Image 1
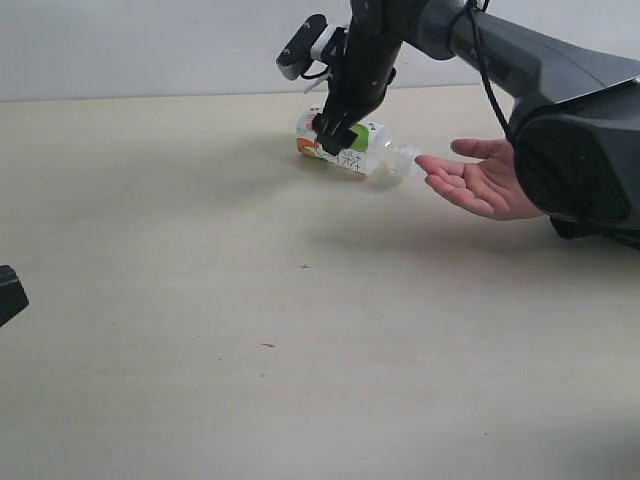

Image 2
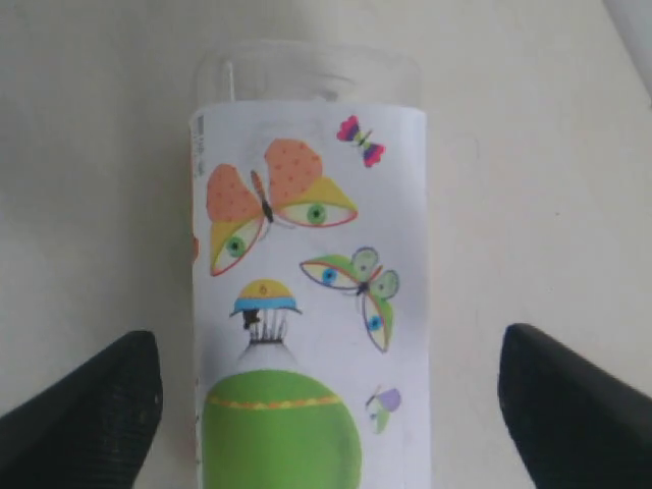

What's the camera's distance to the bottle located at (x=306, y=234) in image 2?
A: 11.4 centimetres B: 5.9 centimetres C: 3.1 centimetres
A
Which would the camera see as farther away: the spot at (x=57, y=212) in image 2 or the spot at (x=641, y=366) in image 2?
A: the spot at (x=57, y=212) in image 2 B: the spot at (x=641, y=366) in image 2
B
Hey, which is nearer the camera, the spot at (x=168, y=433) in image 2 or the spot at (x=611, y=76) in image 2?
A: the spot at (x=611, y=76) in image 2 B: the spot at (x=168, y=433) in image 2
B
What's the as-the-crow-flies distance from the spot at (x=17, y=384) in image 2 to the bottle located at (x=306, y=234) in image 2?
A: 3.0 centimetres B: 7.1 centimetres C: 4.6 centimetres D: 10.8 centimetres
D
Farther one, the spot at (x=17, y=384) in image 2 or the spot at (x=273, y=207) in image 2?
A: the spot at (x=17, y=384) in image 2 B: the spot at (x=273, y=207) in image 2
A
